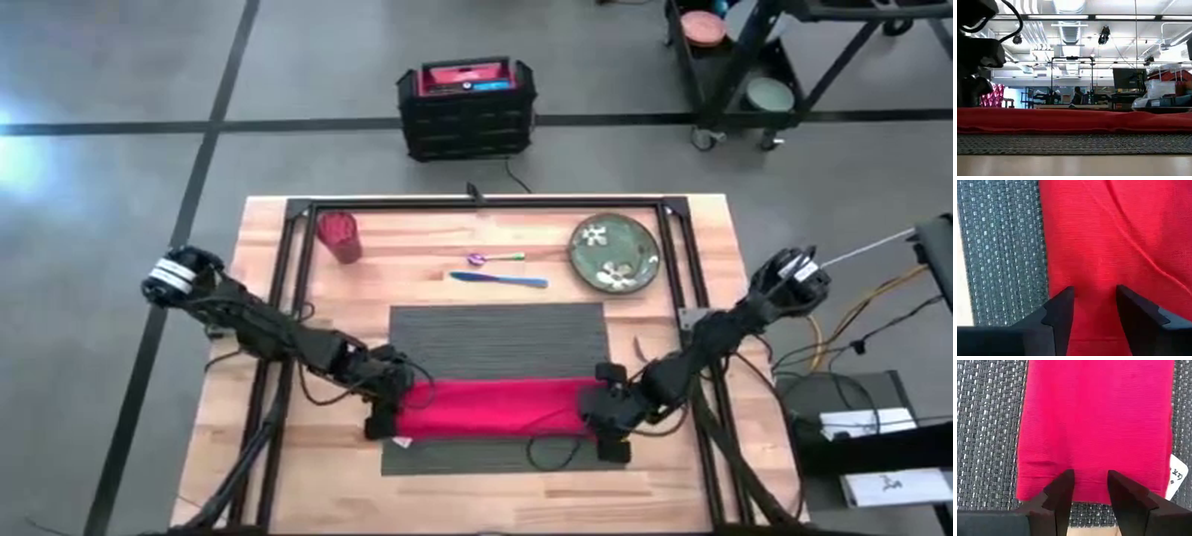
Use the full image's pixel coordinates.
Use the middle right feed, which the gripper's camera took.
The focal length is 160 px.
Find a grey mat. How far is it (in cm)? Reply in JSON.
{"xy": [1002, 248], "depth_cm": 11.3}
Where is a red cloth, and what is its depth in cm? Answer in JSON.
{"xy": [1139, 243], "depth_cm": 10.5}
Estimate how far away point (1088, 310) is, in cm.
10.9
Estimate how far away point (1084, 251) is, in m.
0.106
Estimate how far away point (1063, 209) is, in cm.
10.5
